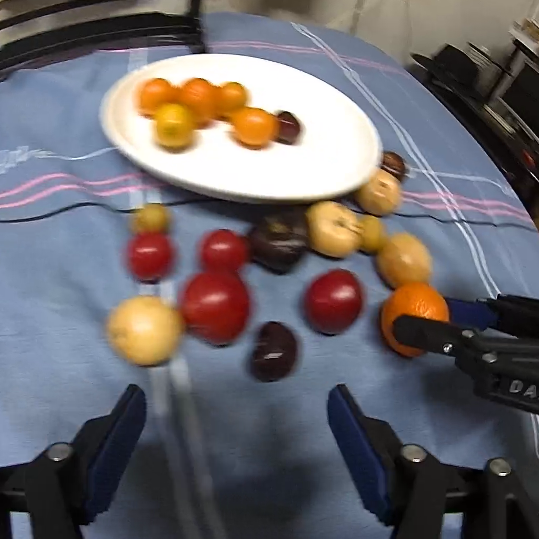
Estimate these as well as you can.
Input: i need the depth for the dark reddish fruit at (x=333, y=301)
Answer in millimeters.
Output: 181 millimeters
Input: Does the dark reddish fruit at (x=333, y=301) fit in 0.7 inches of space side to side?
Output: no
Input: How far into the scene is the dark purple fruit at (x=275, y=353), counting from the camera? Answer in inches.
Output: 6.7 inches
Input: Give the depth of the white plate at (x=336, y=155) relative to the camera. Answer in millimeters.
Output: 273 millimeters
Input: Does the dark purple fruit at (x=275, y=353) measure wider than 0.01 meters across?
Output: yes
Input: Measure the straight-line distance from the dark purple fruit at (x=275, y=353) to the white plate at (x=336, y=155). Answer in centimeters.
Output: 21.1 centimeters
